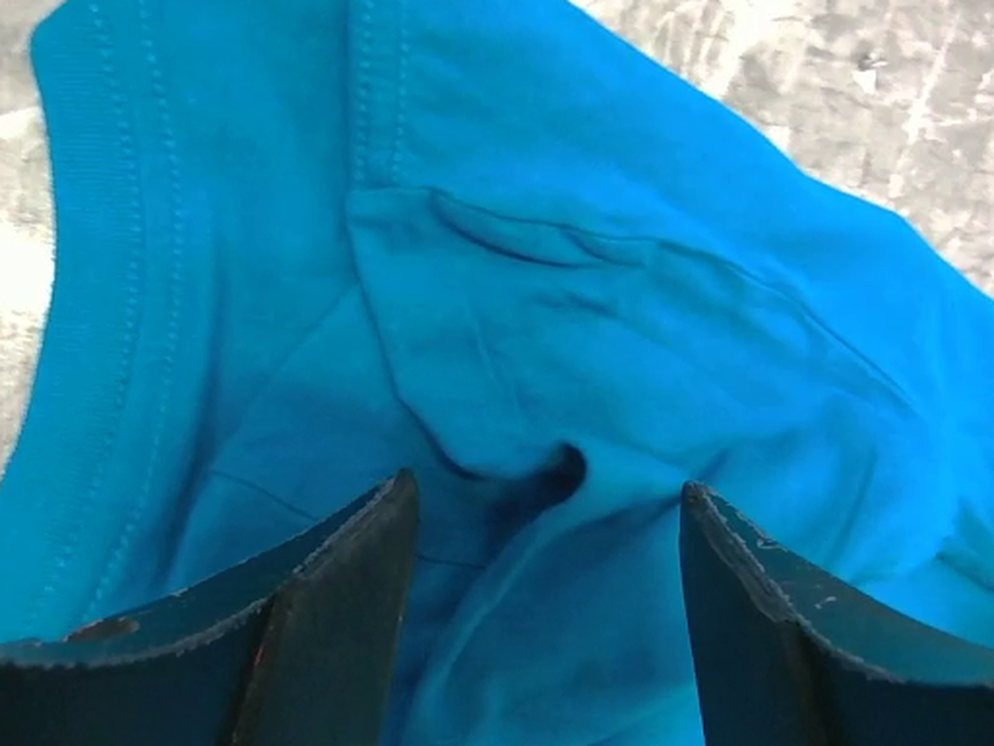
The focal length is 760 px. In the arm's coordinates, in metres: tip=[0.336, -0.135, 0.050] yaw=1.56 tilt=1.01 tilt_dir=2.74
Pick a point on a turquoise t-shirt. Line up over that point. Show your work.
Turquoise t-shirt: at (392, 217)
Where the gripper would land: (486, 485)
Gap right in the picture ≈ -0.024 m
Gap up in the picture ≈ 0.058 m
Picture right, in the arm's axes = (cos(yaw), sin(yaw)) = (cos(1.56), sin(1.56)) = (0.011, 1.000)
Picture up, in the arm's axes = (-sin(yaw), cos(yaw)) = (-1.000, 0.011)
Move = gap right × picture right + gap up × picture up = -0.024 × (0.011, 1.000) + 0.058 × (-1.000, 0.011) = (-0.058, -0.023) m
Target = tip + move = (0.336, -0.135) + (-0.058, -0.023) = (0.278, -0.158) m
Distance to move = √((-0.058)² + (-0.023)²) = 0.062 m
Lined up already (within 0.02 m)? 0.062 ≥ 0.02, so no
